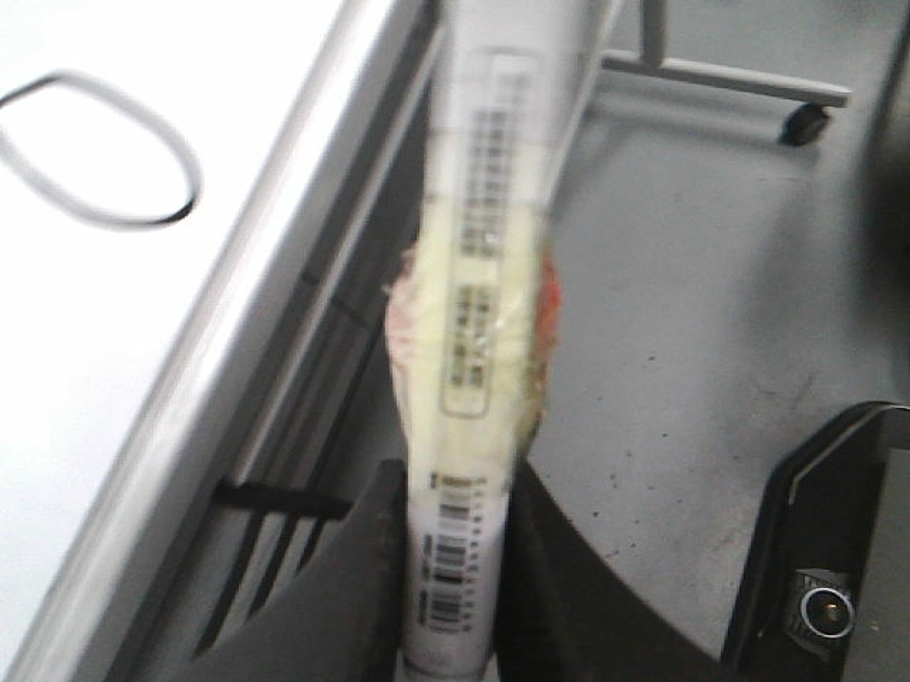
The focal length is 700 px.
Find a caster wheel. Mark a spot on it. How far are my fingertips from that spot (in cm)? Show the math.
Where the fingertips would meet: at (453, 511), depth ≈ 11.6 cm
Caster wheel: at (804, 127), depth ≈ 107.0 cm
Ahead = object depth − fingertip depth = 107.0 − 11.6 = 95.4 cm
Right of the fingertips ≈ 52.7 cm
Down from the fingertips ≈ -31.4 cm
Distance = √(ahead² + right² + down²) = √(95.4² + 52.7² + (-31.4)²) = 113.4 cm
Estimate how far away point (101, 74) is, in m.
0.225
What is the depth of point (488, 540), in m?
0.097
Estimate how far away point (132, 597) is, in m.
0.258
